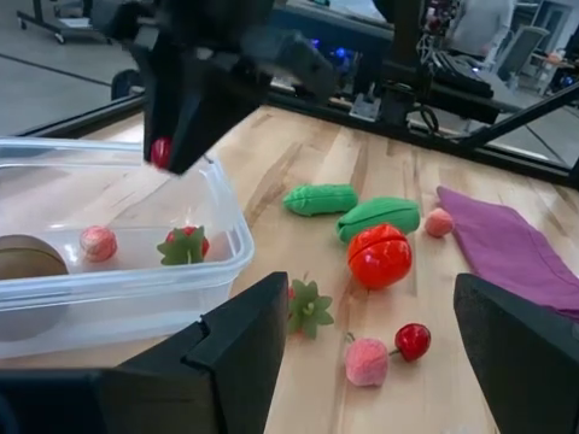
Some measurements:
Measure the sideways offset of the strawberry @ column 185, row 245 from the jaws. (Unit: millimeters) Answer: It comes to 121 millimeters to the left.
Is the gripper going to be short of the strawberry @ column 185, row 245 even after moving 80 millimeters in the direction it points? Answer yes or no. Answer: yes
